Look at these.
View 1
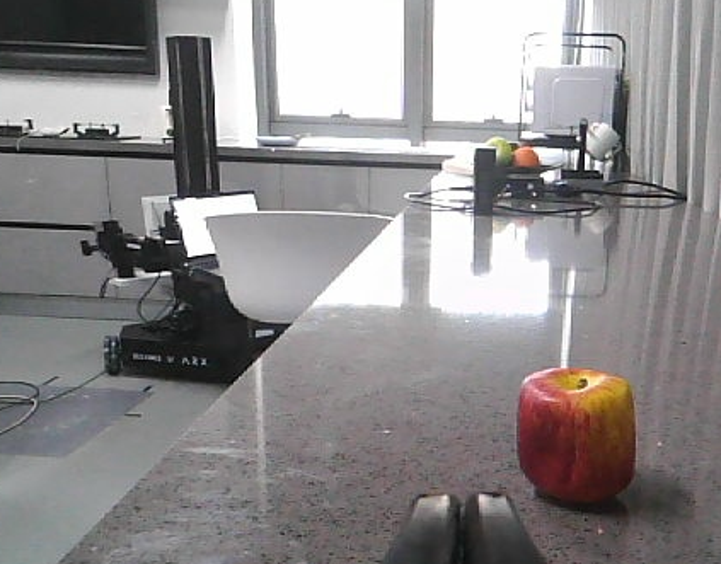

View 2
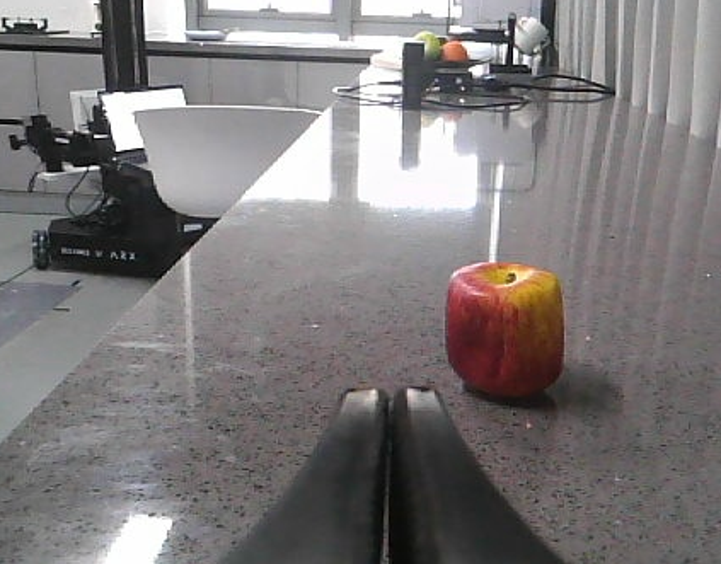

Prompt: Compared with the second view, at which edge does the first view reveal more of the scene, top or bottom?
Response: top

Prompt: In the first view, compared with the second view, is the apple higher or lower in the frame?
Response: lower

